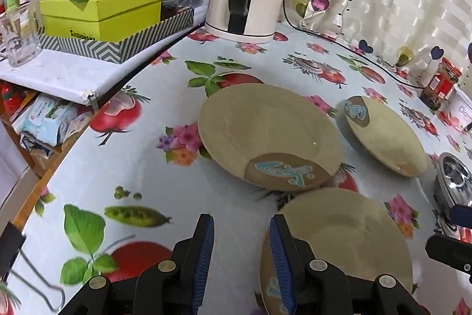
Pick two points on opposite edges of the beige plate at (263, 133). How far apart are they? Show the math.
Real span ≈ 14.7 cm
Edges: (202, 107), (338, 167)
Span in the image = √((338 - 202)² + (167 - 107)²) = 149 px
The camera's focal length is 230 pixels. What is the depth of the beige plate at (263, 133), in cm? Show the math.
Depth = focal length × real span / span in the image = 230 × 14.7 / 149 = 22.7 cm
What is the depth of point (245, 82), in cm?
30.2
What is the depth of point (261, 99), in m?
0.259
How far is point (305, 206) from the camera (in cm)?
18.5
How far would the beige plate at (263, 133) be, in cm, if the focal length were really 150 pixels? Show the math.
Depth = focal length × real span / span in the image = 150 × 14.7 / 149 = 14.8 cm
